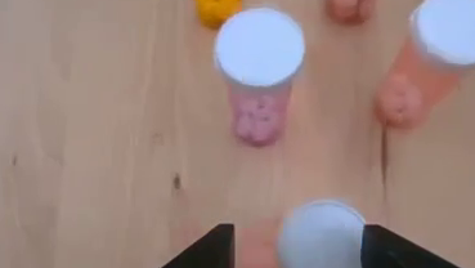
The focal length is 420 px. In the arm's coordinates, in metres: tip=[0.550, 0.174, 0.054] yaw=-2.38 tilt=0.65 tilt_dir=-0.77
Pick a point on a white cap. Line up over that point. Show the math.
White cap: pixel (321, 233)
Going straight down, the gripper lands at: (300, 241)
Error right in the image ≈ 0.005 m
Error up in the image ≈ 0.001 m
Image right, in the arm's axes = (cos(yaw), sin(yaw)) = (cos(-2.38), sin(-2.38)) = (-0.724, -0.690)
Image up, in the arm's axes = (-sin(yaw), cos(yaw)) = (0.690, -0.724)
Move = error right × image right + error up × image up = 0.005 × (-0.724, -0.690) + 0.001 × (0.690, -0.724) = (-0.003, -0.004) m
New position = tip + move = (0.550, 0.174) + (-0.003, -0.004) = (0.547, 0.170) m
Length of the move = √((-0.003)² + (-0.004)²) = 0.005 m
Already lined up (within 0.02 m)? 0.005 < 0.02, so yes
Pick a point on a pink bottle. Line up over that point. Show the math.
Pink bottle: pixel (260, 43)
Going straight down, the gripper lands at: (300, 241)
Error right in the image ≈ -0.011 m
Error up in the image ≈ 0.056 m
Image right, in the arm's axes = (cos(yaw), sin(yaw)) = (cos(-2.38), sin(-2.38)) = (-0.724, -0.690)
Image up, in the arm's axes = (-sin(yaw), cos(yaw)) = (0.690, -0.724)
Move = error right × image right + error up × image up = -0.011 × (-0.724, -0.690) + 0.056 × (0.690, -0.724) = (0.047, -0.033) m
New position = tip + move = (0.550, 0.174) + (0.047, -0.033) = (0.597, 0.141) m
Length of the move = √(0.047² + (-0.033)²) = 0.057 m
Already lined up (within 0.02 m)? 0.057 ≥ 0.02, so no
